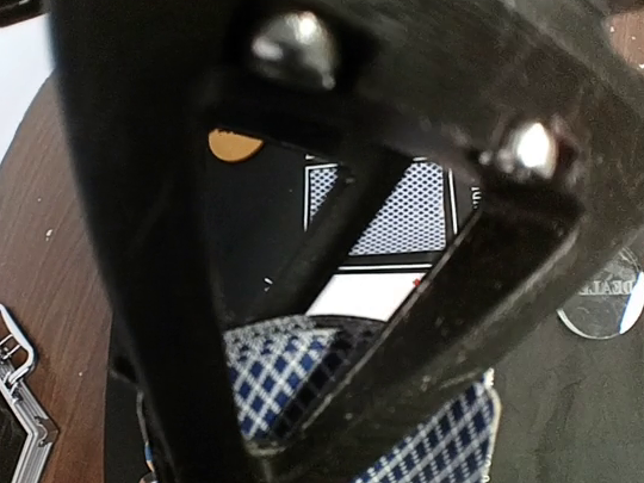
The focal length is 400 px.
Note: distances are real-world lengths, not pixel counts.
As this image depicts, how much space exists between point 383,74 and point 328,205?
6.7cm

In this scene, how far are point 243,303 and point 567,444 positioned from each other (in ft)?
0.72

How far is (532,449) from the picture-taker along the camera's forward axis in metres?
0.19

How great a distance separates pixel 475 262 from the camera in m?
0.04

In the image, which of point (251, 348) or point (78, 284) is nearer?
point (251, 348)

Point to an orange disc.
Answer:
(233, 144)

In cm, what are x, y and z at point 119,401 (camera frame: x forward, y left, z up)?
(25.2, 14.7, -11.7)

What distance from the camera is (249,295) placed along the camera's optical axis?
0.25 m

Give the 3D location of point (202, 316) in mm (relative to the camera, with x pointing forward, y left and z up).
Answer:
(36, 11, -7)

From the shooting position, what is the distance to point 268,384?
61 millimetres

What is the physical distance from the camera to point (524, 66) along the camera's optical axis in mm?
29

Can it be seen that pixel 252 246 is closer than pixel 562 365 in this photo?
No

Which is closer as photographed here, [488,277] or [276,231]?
[488,277]

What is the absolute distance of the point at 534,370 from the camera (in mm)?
202

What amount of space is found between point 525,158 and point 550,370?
0.22 m

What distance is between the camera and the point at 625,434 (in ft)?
0.57

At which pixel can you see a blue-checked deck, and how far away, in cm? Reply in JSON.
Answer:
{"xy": [276, 379], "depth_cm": 6.1}

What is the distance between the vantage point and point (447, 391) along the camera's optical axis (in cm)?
4.7

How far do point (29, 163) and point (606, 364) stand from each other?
1.809ft
